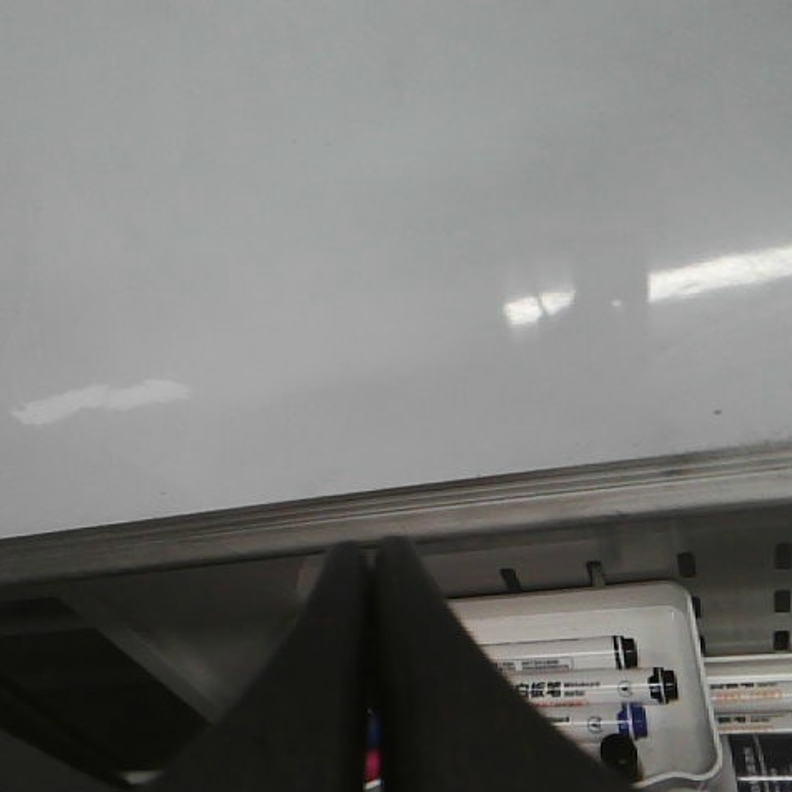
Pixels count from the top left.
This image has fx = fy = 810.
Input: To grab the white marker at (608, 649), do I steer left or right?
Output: right
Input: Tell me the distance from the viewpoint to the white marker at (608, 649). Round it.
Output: approx. 38 cm
